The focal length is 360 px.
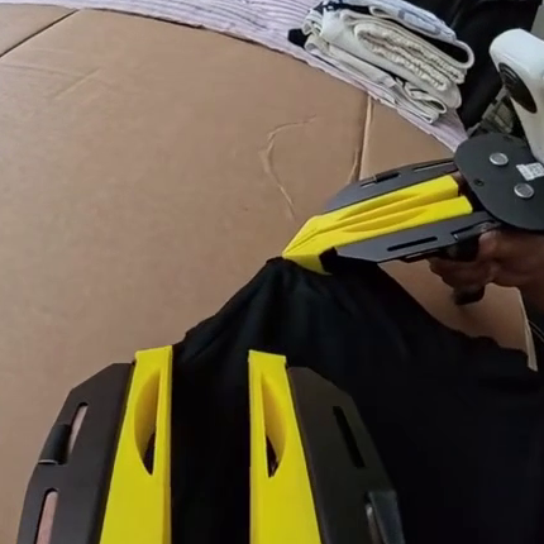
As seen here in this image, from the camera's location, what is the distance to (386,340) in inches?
11.98

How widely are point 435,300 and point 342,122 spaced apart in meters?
0.312

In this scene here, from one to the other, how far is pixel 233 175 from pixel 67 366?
0.270m

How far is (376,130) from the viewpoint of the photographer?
581 mm

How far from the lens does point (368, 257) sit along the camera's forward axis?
0.282 metres

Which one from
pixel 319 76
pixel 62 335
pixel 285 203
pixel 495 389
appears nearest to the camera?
pixel 62 335

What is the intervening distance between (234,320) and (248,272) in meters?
0.073

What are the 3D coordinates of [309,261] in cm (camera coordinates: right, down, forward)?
(3.2, -1.0, 30.7)

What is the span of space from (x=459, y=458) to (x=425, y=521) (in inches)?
2.60

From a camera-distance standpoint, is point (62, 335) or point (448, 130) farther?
point (448, 130)

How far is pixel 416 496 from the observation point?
0.241 metres

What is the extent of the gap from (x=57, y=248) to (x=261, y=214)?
205 mm

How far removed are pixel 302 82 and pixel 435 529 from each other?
0.640 meters

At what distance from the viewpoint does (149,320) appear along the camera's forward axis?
272 mm

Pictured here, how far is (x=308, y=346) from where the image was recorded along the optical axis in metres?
0.279

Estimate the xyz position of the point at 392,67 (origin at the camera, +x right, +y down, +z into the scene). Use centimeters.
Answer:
(27.7, -45.4, 72.6)

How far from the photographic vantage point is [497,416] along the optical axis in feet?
0.984

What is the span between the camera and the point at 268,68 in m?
0.582

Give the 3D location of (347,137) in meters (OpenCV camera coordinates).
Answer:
(0.117, -0.204, 0.532)

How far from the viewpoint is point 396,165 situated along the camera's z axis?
1.779 feet

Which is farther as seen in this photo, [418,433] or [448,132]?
[448,132]

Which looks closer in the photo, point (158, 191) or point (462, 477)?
point (462, 477)

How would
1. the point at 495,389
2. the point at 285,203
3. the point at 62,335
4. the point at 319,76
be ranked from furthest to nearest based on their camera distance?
the point at 319,76, the point at 285,203, the point at 495,389, the point at 62,335
